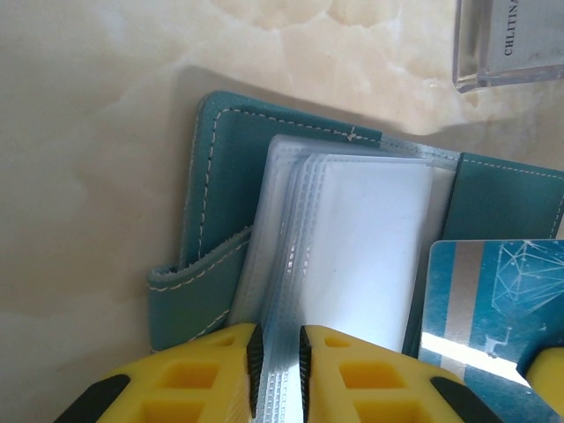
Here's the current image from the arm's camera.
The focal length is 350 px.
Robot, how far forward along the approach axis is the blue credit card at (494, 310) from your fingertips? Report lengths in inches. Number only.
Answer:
0.8
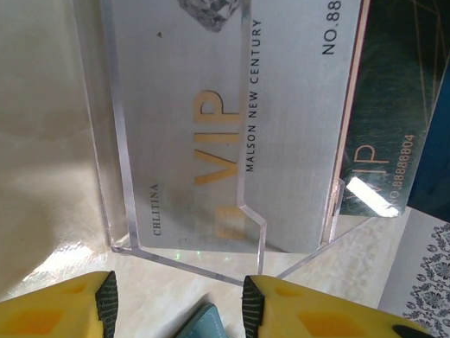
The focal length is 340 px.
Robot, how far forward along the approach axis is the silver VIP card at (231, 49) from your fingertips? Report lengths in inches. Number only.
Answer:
0.6
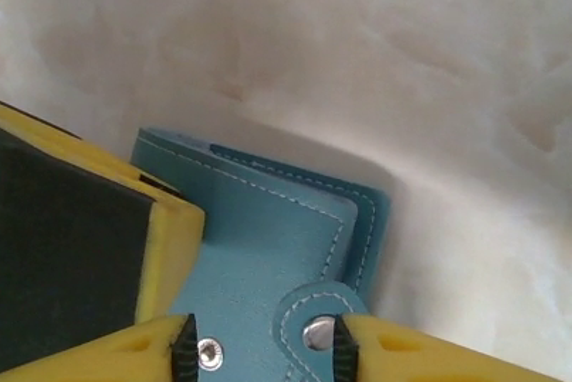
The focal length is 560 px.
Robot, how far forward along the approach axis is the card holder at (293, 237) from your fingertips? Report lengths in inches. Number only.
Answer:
2.0
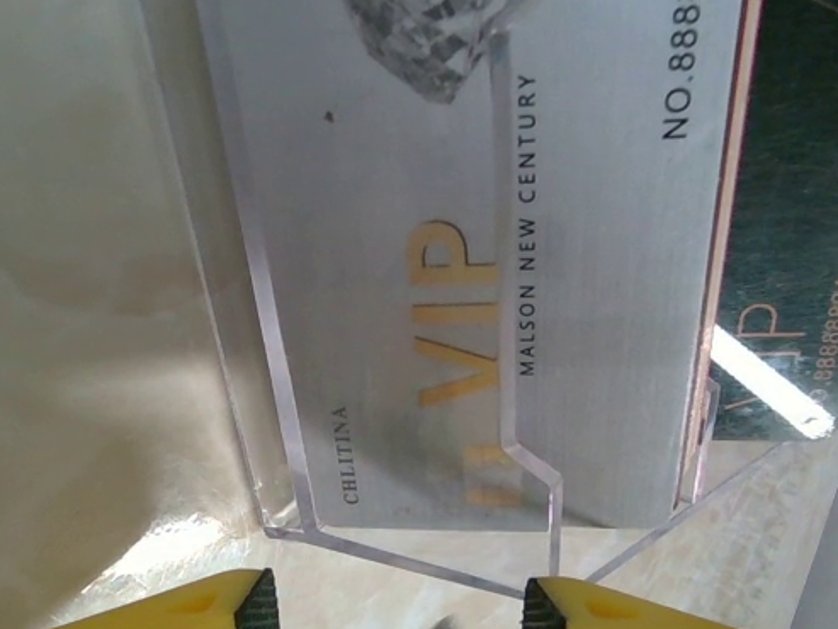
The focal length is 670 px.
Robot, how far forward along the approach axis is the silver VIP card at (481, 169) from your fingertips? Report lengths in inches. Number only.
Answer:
0.6
